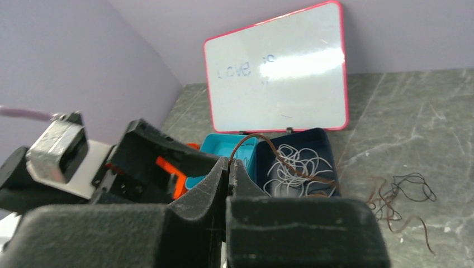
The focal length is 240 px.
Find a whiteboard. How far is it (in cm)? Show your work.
Pixel: (275, 61)
Opposite edges: (272, 19), (279, 131)
Apparent size = √((279 − 272)² + (131 − 19)²) = 112 px
True size ≈ 29.5 cm
Distance from the camera = focal length × true size / apparent size = 240 × 29.5 / 112 = 63.2 cm
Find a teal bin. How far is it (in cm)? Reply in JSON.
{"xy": [219, 143], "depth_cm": 78.6}
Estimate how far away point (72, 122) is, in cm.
21.2
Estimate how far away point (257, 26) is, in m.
0.650
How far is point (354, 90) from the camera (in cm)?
66.8
